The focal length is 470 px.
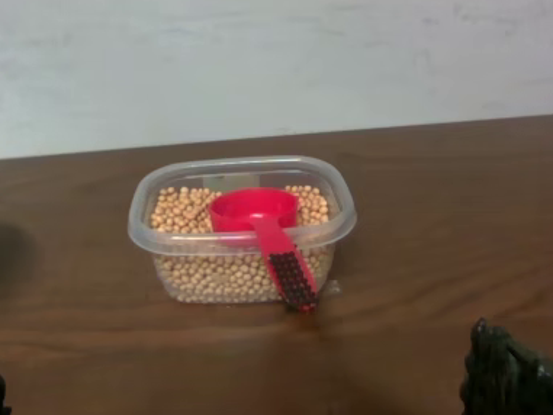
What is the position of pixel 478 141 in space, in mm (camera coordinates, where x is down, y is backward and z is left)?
(-80, -601, -242)

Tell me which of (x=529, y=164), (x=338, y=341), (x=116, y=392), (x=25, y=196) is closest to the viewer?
(x=116, y=392)

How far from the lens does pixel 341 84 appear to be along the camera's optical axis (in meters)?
0.603

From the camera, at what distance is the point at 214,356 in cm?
31.0

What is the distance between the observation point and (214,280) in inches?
12.87

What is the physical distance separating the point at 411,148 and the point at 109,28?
0.381m

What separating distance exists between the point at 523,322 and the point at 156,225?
26.5cm

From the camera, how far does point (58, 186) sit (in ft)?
1.696

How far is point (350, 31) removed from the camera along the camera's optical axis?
571 millimetres

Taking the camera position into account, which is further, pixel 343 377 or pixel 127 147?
pixel 127 147

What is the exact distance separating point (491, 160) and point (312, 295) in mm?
395

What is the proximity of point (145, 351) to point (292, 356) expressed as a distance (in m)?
0.099

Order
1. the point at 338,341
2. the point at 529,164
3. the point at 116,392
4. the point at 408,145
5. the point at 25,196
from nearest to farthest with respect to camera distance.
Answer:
the point at 116,392 < the point at 338,341 < the point at 25,196 < the point at 529,164 < the point at 408,145

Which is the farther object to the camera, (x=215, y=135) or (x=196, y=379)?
(x=215, y=135)

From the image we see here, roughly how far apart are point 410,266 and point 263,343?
0.471 ft

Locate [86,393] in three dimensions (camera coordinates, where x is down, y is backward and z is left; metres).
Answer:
(0.117, -0.281, 0.119)

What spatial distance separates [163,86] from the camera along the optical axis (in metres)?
0.565

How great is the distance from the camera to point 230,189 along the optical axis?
39.5 cm

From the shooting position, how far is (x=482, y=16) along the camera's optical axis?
58.9 cm

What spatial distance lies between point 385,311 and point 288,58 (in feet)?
1.139

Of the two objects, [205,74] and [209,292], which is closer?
[209,292]

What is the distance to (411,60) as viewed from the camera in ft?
1.973

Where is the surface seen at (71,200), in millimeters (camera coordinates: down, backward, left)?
(-7, -487, 221)
